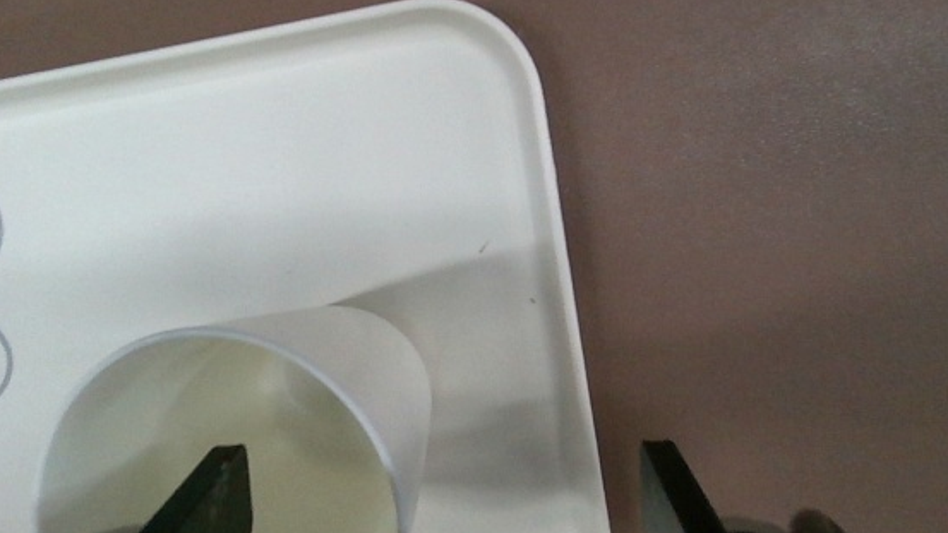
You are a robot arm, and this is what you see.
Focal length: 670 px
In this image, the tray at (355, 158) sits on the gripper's left.
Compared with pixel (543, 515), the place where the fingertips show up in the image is higher.
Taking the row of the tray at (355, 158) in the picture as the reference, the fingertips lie below it.
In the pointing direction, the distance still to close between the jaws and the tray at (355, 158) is 2.1 inches.
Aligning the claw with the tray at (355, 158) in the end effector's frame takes 1.2 inches left and 2.8 inches up.
